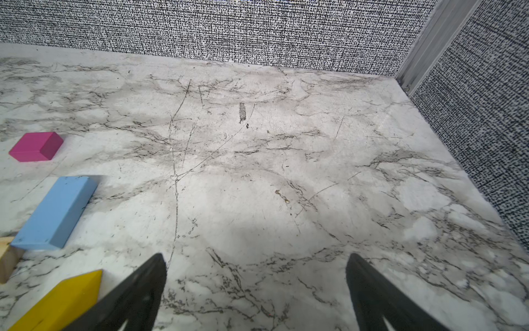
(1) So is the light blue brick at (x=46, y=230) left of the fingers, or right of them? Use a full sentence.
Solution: Measured against the claw, the light blue brick at (x=46, y=230) lies left.
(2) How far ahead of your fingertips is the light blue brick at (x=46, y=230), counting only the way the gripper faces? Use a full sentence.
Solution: Counting only the direction the gripper points, the light blue brick at (x=46, y=230) is ahead of the jaw tips by 5.0 cm.
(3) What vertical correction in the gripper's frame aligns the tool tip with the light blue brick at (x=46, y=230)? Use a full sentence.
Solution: The gripper's vertical error to the light blue brick at (x=46, y=230), expressed in its own frame, is 2.9 cm down.
